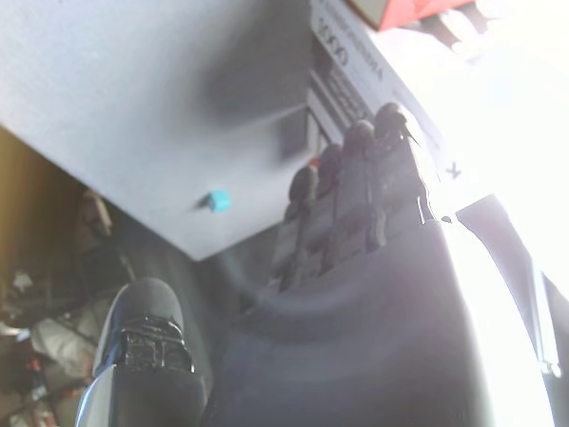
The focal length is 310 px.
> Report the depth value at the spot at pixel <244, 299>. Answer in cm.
77
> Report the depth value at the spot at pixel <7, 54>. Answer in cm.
23
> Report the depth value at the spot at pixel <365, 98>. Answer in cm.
26
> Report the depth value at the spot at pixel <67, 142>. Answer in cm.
31
